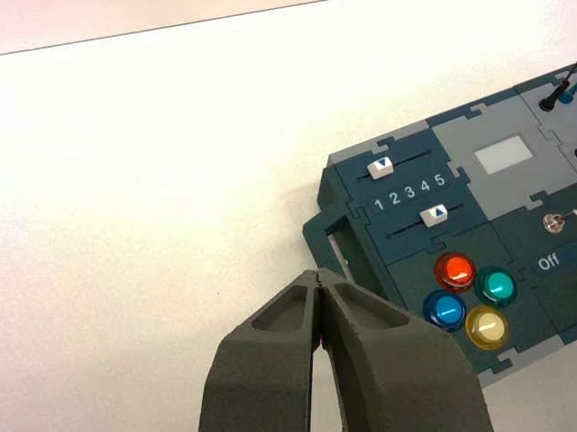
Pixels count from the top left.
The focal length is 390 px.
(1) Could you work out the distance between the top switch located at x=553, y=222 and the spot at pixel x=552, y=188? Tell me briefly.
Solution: Roughly 33 mm in a straight line.
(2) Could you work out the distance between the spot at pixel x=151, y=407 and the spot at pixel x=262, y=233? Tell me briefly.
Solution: Roughly 186 mm in a straight line.
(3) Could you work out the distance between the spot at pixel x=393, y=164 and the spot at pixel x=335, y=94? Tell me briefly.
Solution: Roughly 152 mm in a straight line.
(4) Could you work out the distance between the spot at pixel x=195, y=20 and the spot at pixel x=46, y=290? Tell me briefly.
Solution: Roughly 351 mm in a straight line.
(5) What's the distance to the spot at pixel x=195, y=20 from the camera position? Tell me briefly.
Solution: The spot at pixel x=195, y=20 sits about 480 mm away.
